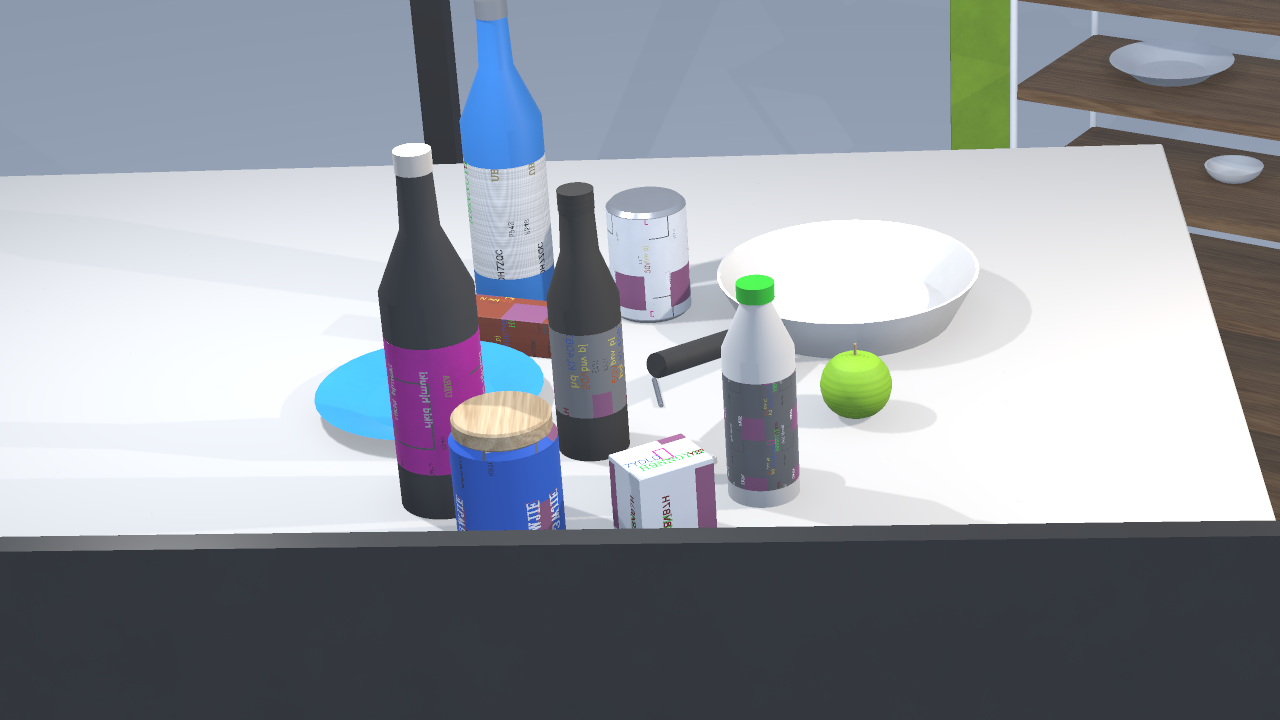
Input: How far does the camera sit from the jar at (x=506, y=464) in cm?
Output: Estimated at 186 cm.
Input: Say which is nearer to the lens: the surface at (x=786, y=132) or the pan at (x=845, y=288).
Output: The pan at (x=845, y=288).
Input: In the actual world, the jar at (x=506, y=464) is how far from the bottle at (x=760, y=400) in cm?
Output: About 21 cm, straight-line.
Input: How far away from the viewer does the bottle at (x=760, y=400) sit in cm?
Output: 194 cm, roughly.
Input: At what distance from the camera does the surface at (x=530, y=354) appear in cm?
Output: That's 226 cm.
